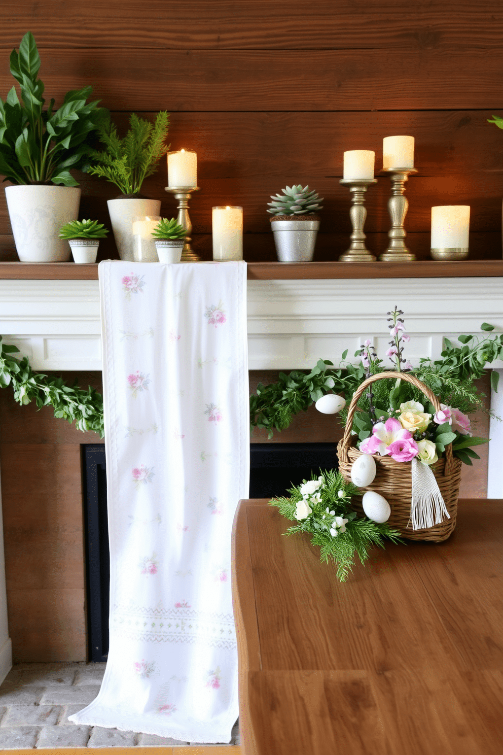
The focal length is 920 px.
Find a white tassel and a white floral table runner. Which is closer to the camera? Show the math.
White tassel: at (425, 498), depth ≈ 165.2 cm
White floral table runner: at (171, 494), depth ≈ 243.0 cm
Depths: 165.2 < 243.0
Answer: white tassel
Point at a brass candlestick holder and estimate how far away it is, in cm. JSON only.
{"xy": [397, 216], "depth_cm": 245.4}
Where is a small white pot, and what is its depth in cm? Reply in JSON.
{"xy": [41, 220], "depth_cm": 237.7}
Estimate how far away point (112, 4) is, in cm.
243.0
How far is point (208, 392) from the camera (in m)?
2.399
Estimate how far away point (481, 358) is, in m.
2.383
